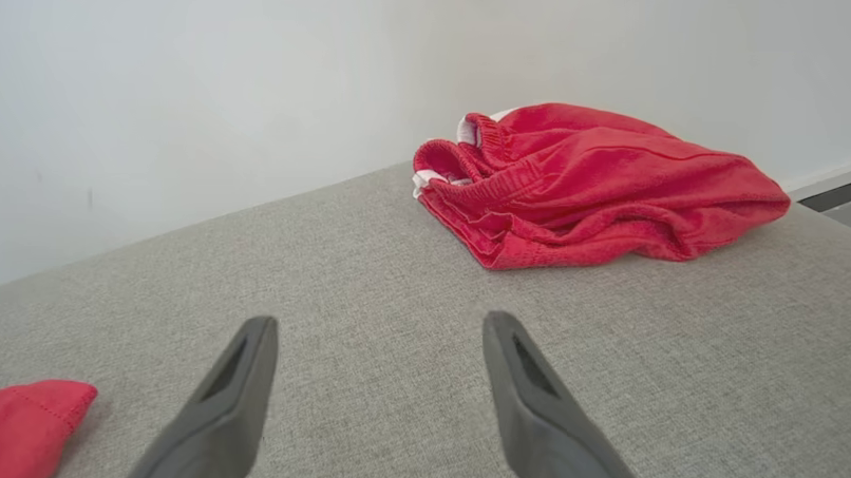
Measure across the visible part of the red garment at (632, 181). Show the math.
Actual span: about 20.0 cm
Edges: (414, 191), (767, 176)
Span in the image = sqrt((767 - 414)^2 + (191 - 176)^2) = 353 px
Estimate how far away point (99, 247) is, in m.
0.56
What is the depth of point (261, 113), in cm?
53.0
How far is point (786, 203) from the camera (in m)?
0.26
